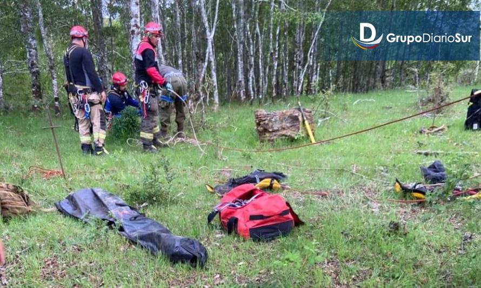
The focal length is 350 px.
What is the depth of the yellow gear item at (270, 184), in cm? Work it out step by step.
Opposite edges: (255, 184), (282, 186)
Actual size ≈ 32.5 cm
Apparent size = √((282 - 255)² + (186 - 184)²) = 27 px
Distance = focal length × actual size / apparent size = 350 × 32.5 / 27 = 421.3 cm
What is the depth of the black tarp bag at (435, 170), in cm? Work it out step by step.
Opposite edges: (434, 160), (443, 182)
Actual size ≈ 29.0 cm
Apparent size = √((443 - 434)² + (182 - 160)²) = 24 px
Distance = focal length × actual size / apparent size = 350 × 29.0 / 24 = 422.9 cm
